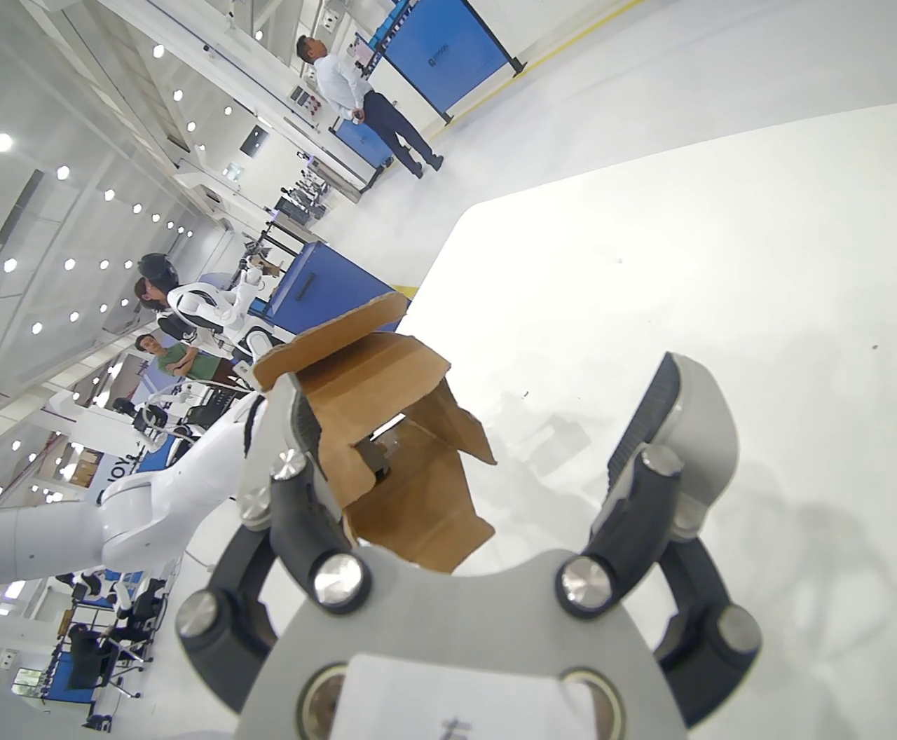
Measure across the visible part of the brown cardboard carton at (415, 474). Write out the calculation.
Actual span ≈ 13.7 cm
Edge pixels: (324, 324), (465, 557)
Span in pixels = sqrt((465 - 324)^2 + (557 - 324)^2) = 272 px
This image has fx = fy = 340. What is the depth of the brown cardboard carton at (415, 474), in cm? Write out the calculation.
Distance from the camera = focal length * actual span / span in pixels = 340 * 13.7 / 272 = 17.1 cm
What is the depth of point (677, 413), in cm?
7.8
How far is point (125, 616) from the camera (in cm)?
333.2
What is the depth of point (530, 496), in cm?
36.4
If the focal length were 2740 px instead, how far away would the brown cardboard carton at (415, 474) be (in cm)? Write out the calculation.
Distance from the camera = focal length * actual span / span in pixels = 2740 * 13.7 / 272 = 138.0 cm
